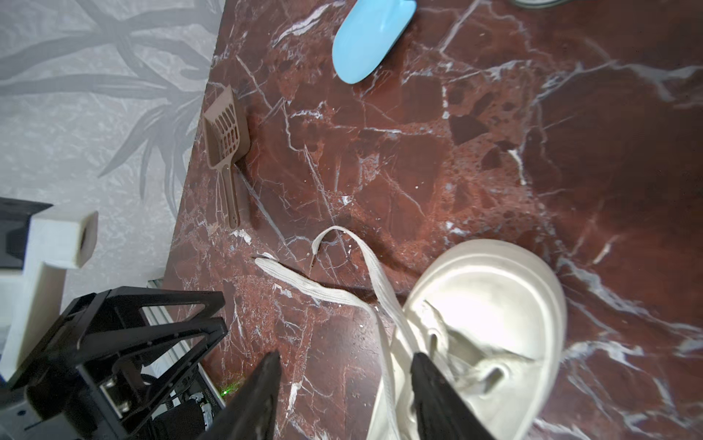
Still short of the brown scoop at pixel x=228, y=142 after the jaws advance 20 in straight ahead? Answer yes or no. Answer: No.
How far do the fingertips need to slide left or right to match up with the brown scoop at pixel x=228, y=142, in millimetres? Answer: Left: 169 mm.
